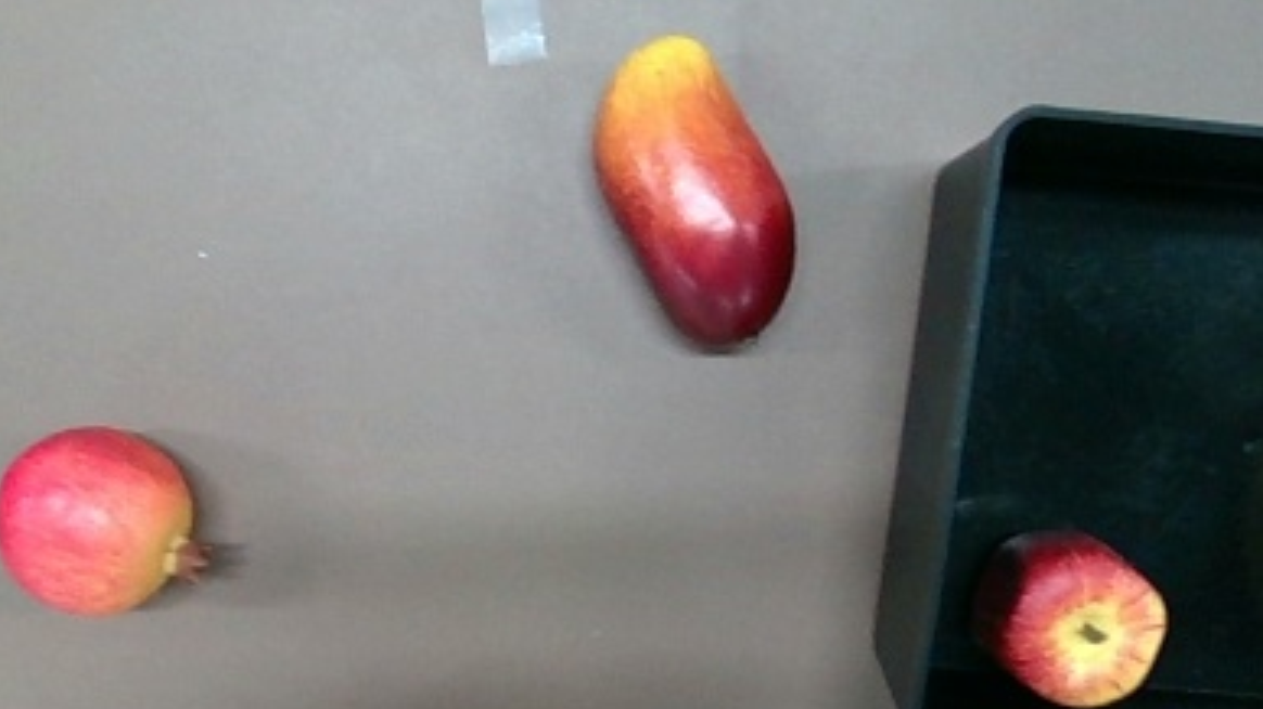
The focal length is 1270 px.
Prompt: To centre the red apple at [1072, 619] in the frame, would a right or left pan of the camera help?
Response: right

Prompt: The red apple would fall on which page of a book spread, left or right, if the image is printed mirrored?
Response: left

